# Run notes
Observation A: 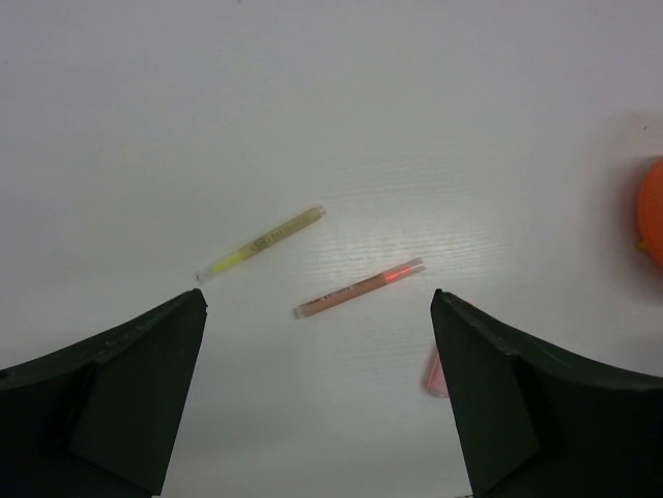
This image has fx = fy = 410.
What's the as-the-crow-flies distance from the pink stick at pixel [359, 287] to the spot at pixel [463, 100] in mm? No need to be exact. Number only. 215
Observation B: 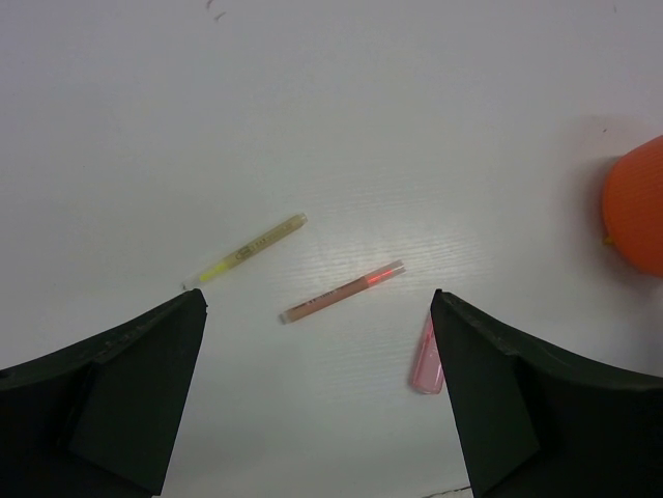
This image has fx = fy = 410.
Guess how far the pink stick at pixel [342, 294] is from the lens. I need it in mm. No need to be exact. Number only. 360
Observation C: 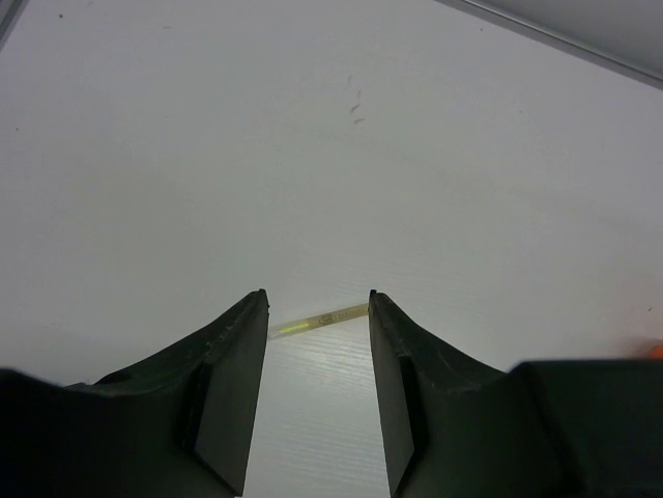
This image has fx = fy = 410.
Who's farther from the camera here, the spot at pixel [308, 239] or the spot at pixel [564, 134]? spot at pixel [564, 134]
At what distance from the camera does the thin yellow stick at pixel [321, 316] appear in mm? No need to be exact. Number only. 386
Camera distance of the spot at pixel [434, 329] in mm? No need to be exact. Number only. 412
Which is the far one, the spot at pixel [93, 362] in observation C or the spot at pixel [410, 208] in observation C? spot at pixel [410, 208] in observation C
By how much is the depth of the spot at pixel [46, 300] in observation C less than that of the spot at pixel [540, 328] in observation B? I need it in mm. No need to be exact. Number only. 64
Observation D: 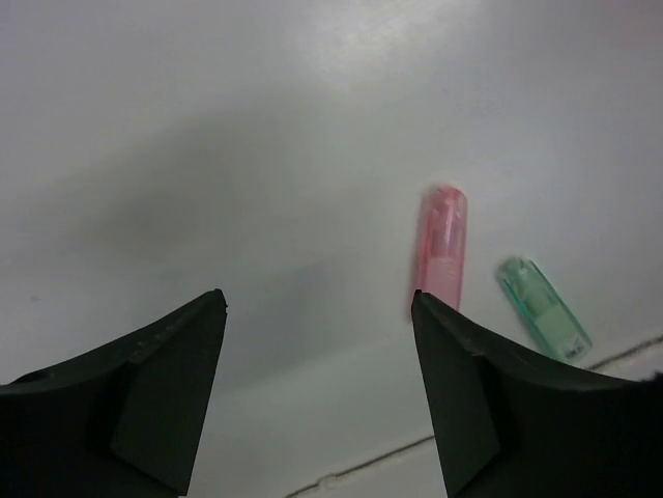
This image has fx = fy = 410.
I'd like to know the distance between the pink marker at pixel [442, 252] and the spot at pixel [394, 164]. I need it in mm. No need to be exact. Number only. 59
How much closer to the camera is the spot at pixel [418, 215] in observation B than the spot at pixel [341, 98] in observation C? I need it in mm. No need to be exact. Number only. 71
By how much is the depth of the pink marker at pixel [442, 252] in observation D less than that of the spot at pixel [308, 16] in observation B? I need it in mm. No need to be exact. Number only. 176
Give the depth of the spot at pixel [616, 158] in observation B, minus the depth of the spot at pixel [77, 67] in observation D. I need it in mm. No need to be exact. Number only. 263
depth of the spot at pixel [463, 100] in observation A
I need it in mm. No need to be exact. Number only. 399
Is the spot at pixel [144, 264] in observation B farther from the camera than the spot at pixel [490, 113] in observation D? yes
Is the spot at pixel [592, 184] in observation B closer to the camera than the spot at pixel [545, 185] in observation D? no
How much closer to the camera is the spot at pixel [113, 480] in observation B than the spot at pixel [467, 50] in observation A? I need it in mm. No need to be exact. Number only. 320
